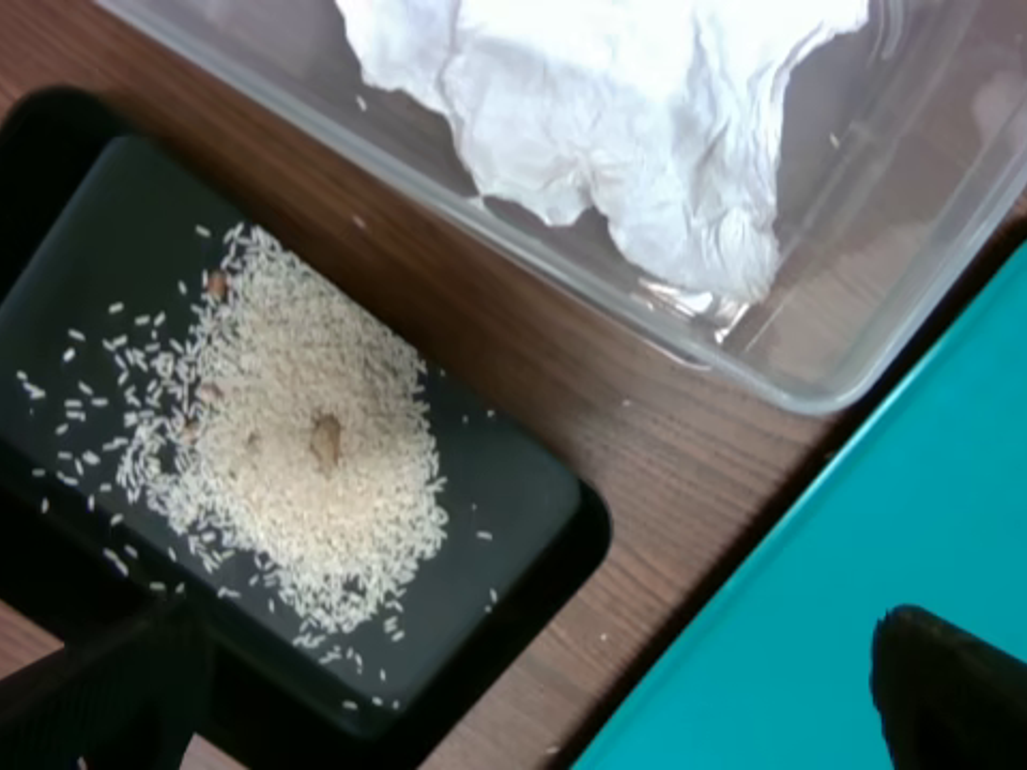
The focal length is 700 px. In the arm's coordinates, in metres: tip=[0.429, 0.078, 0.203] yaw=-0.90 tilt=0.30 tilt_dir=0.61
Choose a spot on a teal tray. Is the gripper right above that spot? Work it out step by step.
Teal tray: pixel (1017, 503)
Where the gripper would land: (538, 392)
Offset right in the image: about 0.214 m
Offset up in the image: about -0.049 m
Image right, in the arm's axes = (cos(yaw), sin(yaw)) = (cos(-0.90), sin(-0.90)) = (0.622, -0.783)
Image up, in the arm's axes = (-sin(yaw), cos(yaw)) = (0.783, 0.622)
Move = offset right * image right + offset up * image up = 0.214 * (0.622, -0.783) + (-0.049) * (0.783, 0.622) = (0.095, -0.198) m
Target = tip + move = (0.429, 0.078) + (0.095, -0.198) = (0.524, -0.120) m
Distance to move = sqrt(0.095^2 + (-0.198)^2) = 0.220 m
Lined up (within 0.02 m)? 0.220 >= 0.02, so no
